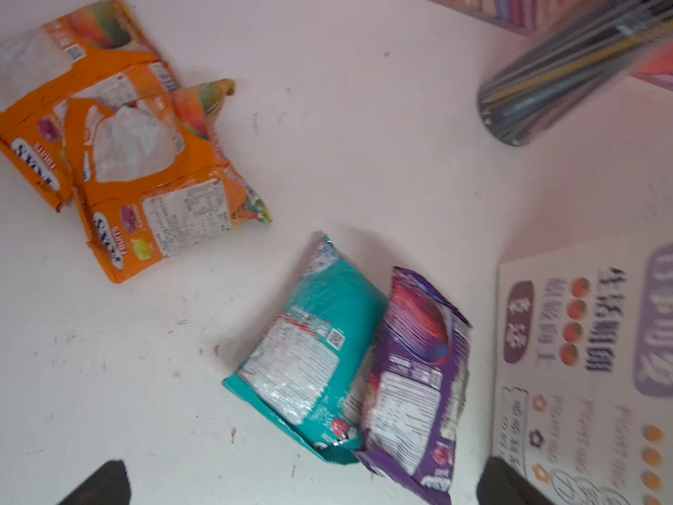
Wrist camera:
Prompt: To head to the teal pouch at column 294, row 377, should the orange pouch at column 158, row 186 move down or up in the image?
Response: Down.

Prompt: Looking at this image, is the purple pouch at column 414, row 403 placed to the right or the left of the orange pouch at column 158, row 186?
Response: Right.

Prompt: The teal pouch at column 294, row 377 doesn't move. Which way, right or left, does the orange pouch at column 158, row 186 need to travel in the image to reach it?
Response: Right.

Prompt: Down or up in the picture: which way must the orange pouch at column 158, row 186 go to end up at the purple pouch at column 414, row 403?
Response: Down.

